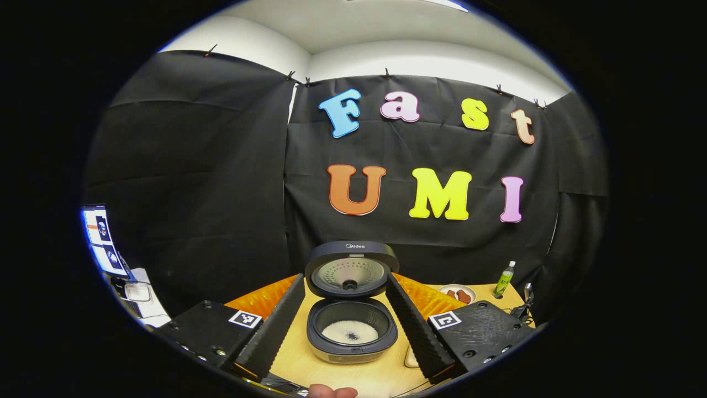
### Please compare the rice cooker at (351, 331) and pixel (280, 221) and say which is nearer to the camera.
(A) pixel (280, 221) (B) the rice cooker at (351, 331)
B

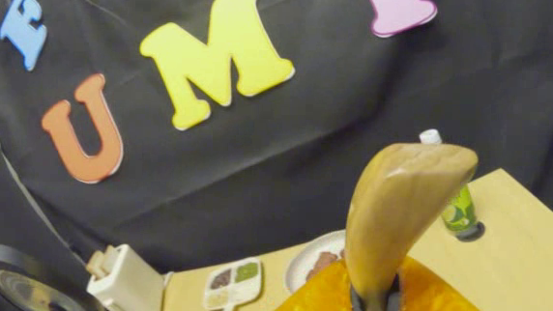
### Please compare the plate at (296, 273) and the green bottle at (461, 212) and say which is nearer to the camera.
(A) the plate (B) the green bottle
B

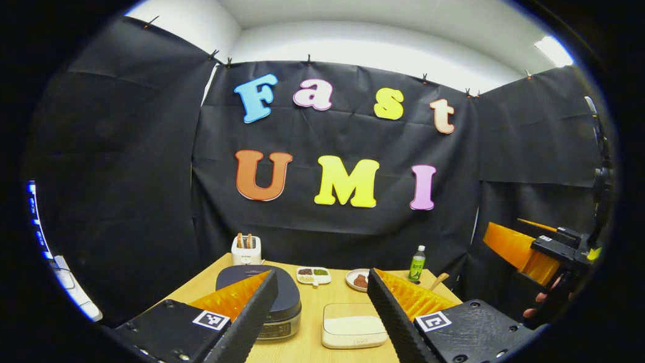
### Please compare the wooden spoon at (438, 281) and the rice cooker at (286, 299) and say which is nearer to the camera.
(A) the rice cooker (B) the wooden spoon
A

